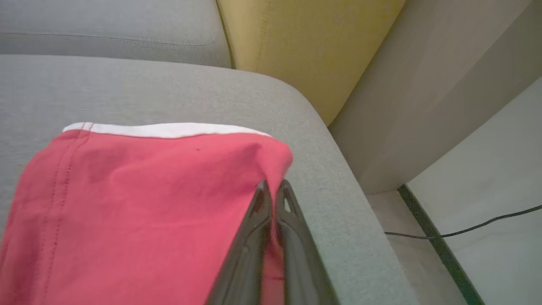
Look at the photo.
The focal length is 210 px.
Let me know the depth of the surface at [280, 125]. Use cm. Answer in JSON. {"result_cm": 28.4}
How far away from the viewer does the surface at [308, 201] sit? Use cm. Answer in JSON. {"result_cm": 21.3}
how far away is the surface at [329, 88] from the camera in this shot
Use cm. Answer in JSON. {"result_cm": 50.7}
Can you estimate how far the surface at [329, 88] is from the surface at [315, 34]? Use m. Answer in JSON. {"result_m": 0.138}
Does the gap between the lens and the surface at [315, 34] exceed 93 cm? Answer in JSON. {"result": false}
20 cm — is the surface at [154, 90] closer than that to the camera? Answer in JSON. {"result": false}
